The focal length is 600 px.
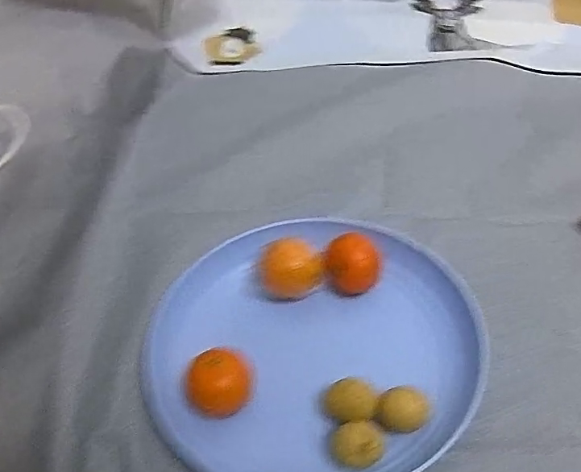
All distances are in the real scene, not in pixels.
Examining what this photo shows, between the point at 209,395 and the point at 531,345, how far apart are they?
0.656 ft

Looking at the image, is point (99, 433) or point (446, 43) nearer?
point (99, 433)

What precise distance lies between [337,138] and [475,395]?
10.49 inches

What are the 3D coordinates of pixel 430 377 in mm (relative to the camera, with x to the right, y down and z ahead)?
(81, 81, 332)

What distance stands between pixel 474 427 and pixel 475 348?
1.80 inches

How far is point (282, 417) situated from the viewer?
325 mm

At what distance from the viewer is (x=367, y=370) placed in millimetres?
341

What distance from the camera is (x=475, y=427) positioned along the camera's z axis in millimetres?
315

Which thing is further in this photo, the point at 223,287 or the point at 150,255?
the point at 150,255

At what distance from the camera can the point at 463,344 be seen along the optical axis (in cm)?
33.7

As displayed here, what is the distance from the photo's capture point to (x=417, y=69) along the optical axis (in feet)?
1.829

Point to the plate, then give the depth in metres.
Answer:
(446, 315), 0.356 metres

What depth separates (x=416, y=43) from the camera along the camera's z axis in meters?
0.613

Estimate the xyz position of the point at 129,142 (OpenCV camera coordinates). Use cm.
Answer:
(-13.8, -8.3, 49.7)

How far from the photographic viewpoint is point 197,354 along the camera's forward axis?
0.354m

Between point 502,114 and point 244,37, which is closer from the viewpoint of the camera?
point 502,114

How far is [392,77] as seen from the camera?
1.811 ft

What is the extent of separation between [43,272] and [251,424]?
0.161 m
